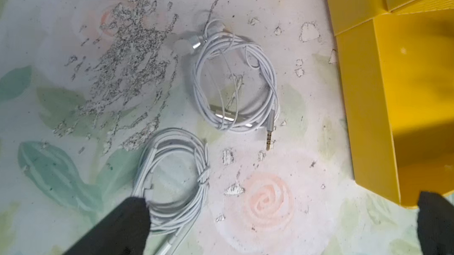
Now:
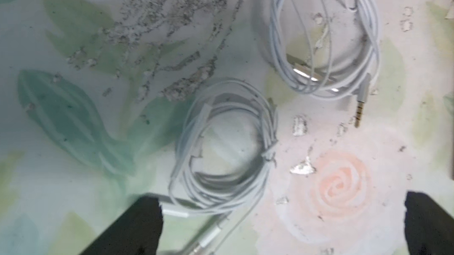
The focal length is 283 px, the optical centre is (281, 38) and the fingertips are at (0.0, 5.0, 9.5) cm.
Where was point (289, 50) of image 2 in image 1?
[212, 102]
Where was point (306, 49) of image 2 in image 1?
[226, 100]
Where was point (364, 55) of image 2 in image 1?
[267, 97]
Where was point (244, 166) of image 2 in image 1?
[186, 193]
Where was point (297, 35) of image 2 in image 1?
[218, 90]
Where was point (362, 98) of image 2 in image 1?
[270, 128]
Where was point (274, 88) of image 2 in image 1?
[205, 131]
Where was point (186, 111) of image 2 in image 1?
[140, 156]
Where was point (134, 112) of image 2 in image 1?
[101, 162]
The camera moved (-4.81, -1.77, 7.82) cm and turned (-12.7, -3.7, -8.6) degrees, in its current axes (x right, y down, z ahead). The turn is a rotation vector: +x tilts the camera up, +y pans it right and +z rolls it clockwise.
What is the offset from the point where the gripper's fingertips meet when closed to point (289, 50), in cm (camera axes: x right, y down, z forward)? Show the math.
Same point in image 1: (212, 102)
Lens distortion: small
Corrected for the turn = (212, 102) rotated by (12.7, 3.7, 8.6) degrees = (228, 29)
Shift in x = 228 − 289 = -61 px
Pixels from centre = 228 − 281 = -53 px
Depth = (focal length × move right − pixels from centre × move ahead) ÷ shift = (283 × (-4.81) − (-53) × 7.82) ÷ (-61) = (-1361.23 − (-414.46)) ÷ (-61) = -946.77 ÷ (-61) = 15.5 cm
Right of the camera = (x − centre x) × depth ÷ focal length = (289 − 281) × 15.5 ÷ 283 = 0.4 cm
Down from the camera = (y − centre y) × depth ÷ focal length = (50 − 38) × 15.5 ÷ 283 = 0.7 cm
From the fingertips = (right, down, depth) − fingertips = (0.4, 0.7, 15.5) − (0.0, 5.0, 9.5) = (0.4, -4.3, 6.0) cm
Between the fingers? no
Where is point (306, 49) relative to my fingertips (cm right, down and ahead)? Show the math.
Same point in image 1: (226, 100)
Lens distortion: small
Corrected for the turn = (226, 100) rotated by (12.7, 3.7, 8.6) degrees = (242, 29)
Shift in x = 242 − 306 = -64 px
Pixels from centre = 242 − 281 = -39 px
Depth = (focal length × move right − pixels from centre × move ahead) ÷ shift = (283 × (-4.81) − (-39) × 7.82) ÷ (-64) = (-1361.23 − (-304.98)) ÷ (-64) = -1056.25 ÷ (-64) = 16.5 cm
Right of the camera = (x − centre x) × depth ÷ focal length = (306 − 281) × 16.5 ÷ 283 = 1.5 cm
Down from the camera = (y − centre y) × depth ÷ focal length = (49 − 38) × 16.5 ÷ 283 = 0.6 cm
From the fingertips = (right, down, depth) − fingertips = (1.5, 0.6, 16.5) − (0.0, 5.0, 9.5) = (1.5, -4.4, 7.0) cm
Between the fingers? no
